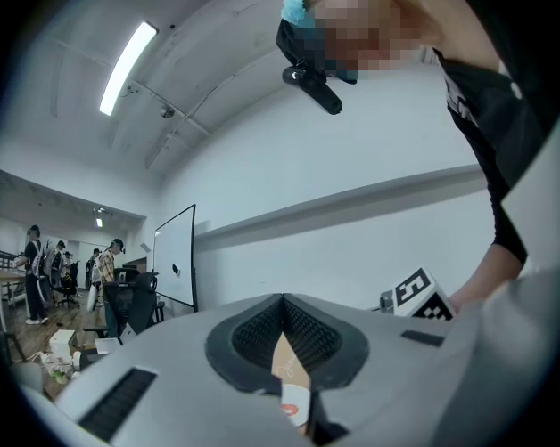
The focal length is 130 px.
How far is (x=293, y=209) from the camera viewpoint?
94.2 centimetres

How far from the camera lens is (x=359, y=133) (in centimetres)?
77.8

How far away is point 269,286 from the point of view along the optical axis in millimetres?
992

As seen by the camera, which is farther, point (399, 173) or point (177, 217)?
point (177, 217)

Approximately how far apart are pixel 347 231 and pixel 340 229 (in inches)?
1.90

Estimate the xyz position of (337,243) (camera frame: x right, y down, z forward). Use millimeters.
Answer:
(380, 132, 843)

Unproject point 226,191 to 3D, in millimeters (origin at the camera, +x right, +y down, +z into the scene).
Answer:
(-498, -300, 1201)

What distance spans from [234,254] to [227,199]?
51.6cm

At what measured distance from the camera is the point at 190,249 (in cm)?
101.9

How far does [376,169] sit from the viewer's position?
2.262 feet

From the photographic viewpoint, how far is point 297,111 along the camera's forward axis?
41.90 inches

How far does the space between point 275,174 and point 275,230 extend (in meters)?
0.43

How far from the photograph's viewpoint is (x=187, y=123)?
1.47m

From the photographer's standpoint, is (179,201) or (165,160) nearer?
(179,201)

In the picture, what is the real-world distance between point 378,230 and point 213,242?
1495 millimetres

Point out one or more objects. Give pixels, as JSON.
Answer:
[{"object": "shrimp", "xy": [292, 410]}]

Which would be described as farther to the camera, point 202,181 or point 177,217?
point 202,181

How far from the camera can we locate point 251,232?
1.16 metres
